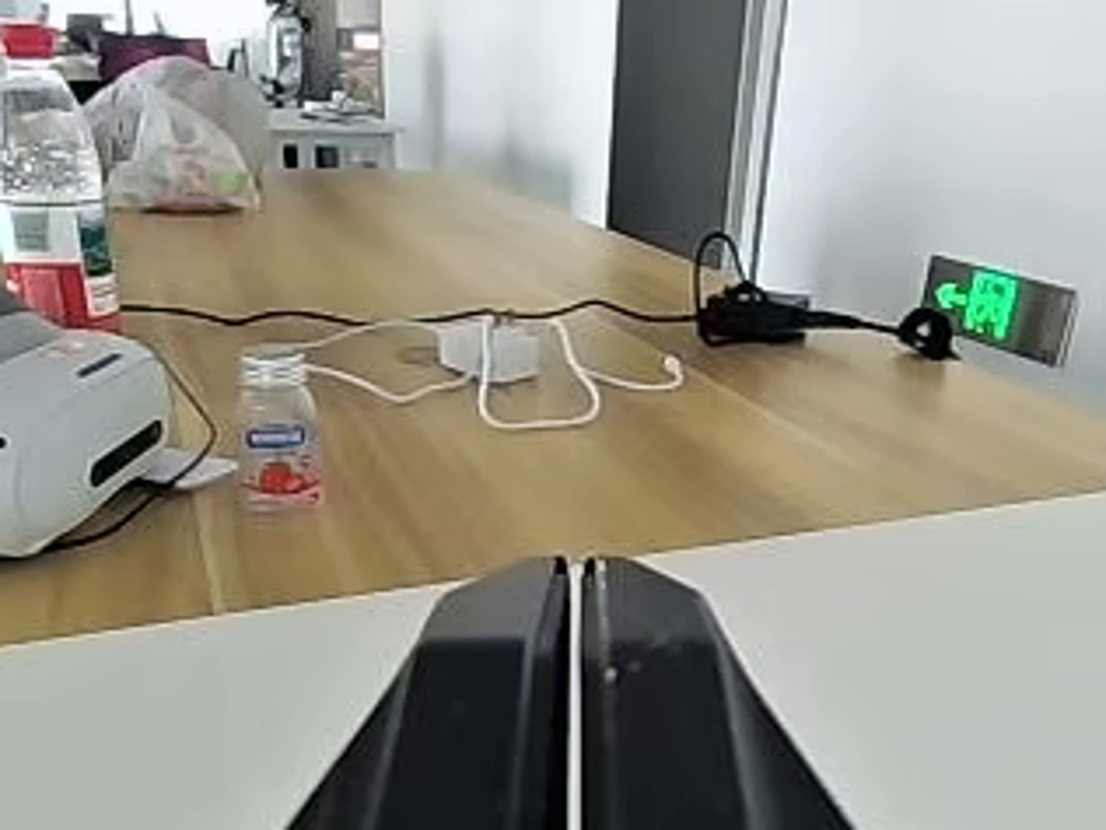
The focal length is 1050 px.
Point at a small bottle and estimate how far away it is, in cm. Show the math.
Position in the image: (274, 386)
Opposite edges: (280, 348), (280, 509)
Span in pixels = 509 - 348 = 161 px
Physical span ≈ 7.8 cm
Distance = focal length · physical span / span in pixels = 1050 · 7.8 / 161 = 50.9 cm
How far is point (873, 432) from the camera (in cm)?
67.7
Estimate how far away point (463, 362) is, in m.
0.743
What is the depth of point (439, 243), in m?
1.158
